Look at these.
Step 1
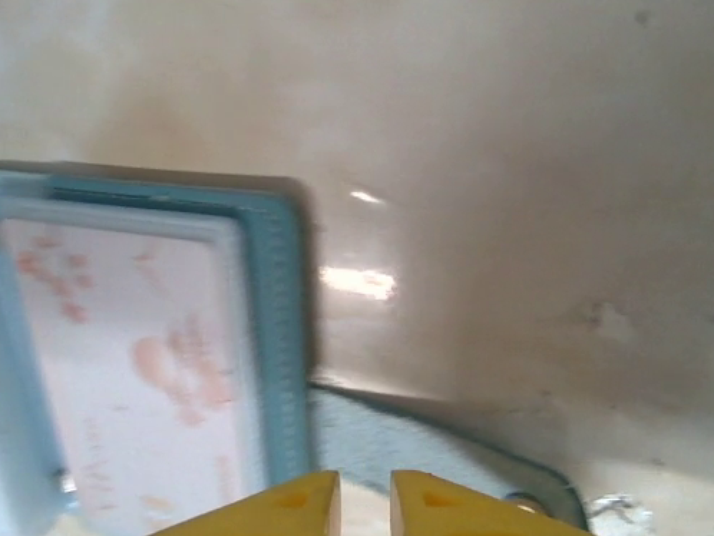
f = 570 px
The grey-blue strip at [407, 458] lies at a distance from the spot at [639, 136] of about seven centimetres.
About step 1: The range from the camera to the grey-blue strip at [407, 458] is eleven centimetres.
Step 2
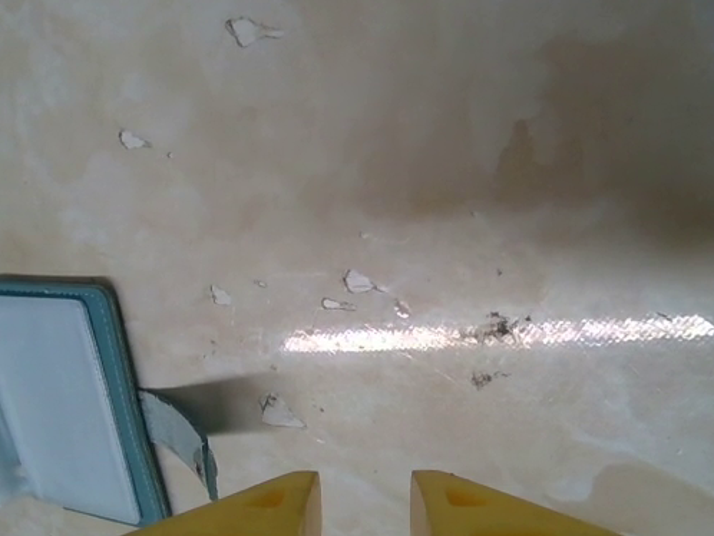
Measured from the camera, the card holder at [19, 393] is twenty-two centimetres away.
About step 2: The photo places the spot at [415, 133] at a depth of fourteen centimetres.
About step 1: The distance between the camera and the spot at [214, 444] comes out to twelve centimetres.
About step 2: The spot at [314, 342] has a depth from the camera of seventeen centimetres.
